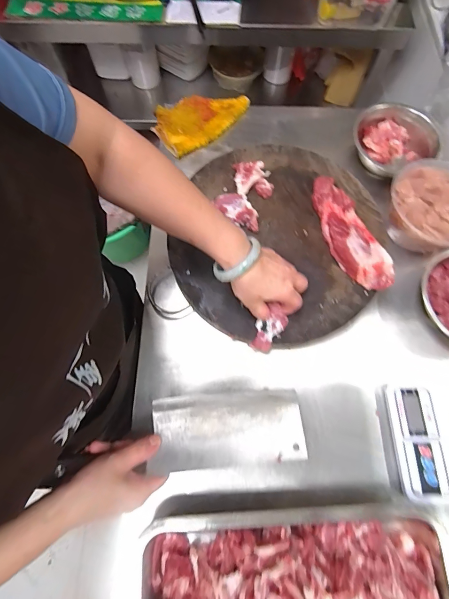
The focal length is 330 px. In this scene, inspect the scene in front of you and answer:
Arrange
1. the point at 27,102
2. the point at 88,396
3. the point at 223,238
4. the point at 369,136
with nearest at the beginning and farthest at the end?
the point at 27,102
the point at 88,396
the point at 223,238
the point at 369,136

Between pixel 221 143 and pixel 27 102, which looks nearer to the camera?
pixel 27 102

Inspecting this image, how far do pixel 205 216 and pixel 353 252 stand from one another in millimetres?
228

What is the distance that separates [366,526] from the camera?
434mm

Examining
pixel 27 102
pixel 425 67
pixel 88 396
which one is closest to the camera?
pixel 27 102

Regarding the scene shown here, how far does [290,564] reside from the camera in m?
0.38

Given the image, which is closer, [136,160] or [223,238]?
[136,160]

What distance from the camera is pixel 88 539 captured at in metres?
1.22

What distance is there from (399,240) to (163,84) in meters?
0.95

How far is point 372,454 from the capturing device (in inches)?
18.64

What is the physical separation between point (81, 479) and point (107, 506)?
0.04 meters

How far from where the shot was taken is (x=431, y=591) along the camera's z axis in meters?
0.39

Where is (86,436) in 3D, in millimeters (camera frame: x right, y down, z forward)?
(-162, 154, 420)

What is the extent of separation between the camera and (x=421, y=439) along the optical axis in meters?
0.46

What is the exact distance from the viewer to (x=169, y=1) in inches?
27.09

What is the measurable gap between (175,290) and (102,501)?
27.5cm

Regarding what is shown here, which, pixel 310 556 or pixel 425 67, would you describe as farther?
pixel 425 67

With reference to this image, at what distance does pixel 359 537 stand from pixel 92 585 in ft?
3.66

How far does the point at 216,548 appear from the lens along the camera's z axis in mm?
434

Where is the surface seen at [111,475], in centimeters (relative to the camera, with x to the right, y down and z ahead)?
(-11.6, 17.4, 37.1)

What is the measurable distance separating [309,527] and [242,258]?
32.4 cm

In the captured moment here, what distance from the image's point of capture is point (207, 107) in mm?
595

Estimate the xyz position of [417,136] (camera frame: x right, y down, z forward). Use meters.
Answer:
(0.341, -0.292, 0.552)
